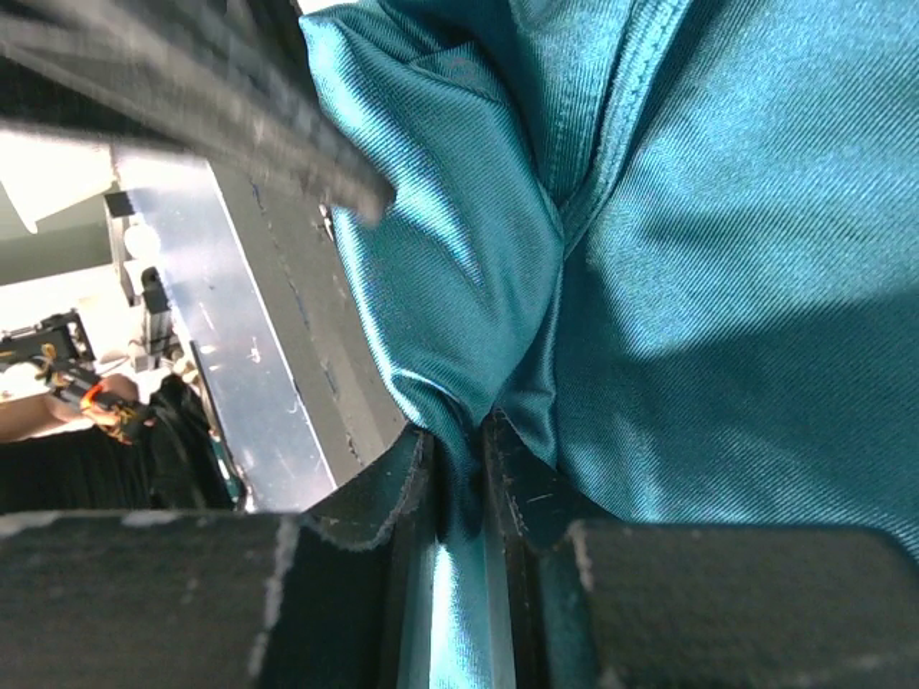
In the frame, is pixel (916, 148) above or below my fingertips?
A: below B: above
B
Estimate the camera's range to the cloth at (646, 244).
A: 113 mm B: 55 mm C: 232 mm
A
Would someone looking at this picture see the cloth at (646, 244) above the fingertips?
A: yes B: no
A
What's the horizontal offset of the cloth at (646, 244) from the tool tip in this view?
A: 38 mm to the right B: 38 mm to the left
A
